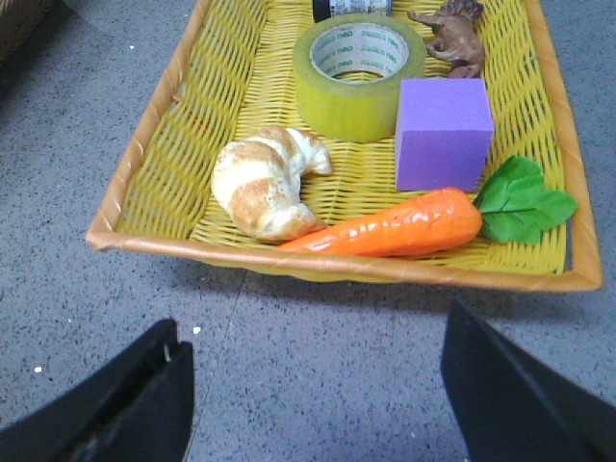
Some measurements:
### Depth of the surface at (75, 58) from the viewer, in cm? No need to be exact. Reply in plain English.
The range from the camera to the surface at (75, 58) is 49 cm.

### Depth to the surface at (390, 391), please. I need it in cm. No need to be exact. Reply in plain English.
The z-distance from the camera to the surface at (390, 391) is 30 cm.

### Would you say the surface at (90, 390) lies more than 4 cm from where the camera is? Answer yes or no.
yes

### The surface at (60, 373) is how far from the camera, in cm? No need to be exact. Reply in plain English.
Along the camera's viewing axis, the surface at (60, 373) is 31 cm out.

### In terms of depth, which comes first from the camera: the surface at (494, 397) or the surface at (568, 335)? Reply in plain English.
Between the surface at (494, 397) and the surface at (568, 335), the one more in the foreground is the surface at (494, 397).

### Depth of the surface at (213, 379) from the viewer, in cm? No need to be exact. Reply in plain English.
The estimated depth of the surface at (213, 379) from the camera is 30 cm.

### In the actual world, the surface at (75, 58) is how far from the surface at (60, 373), in cm? No need to be exact. Reply in plain English.
The vector from the surface at (75, 58) to the surface at (60, 373) has a length of 33 cm.

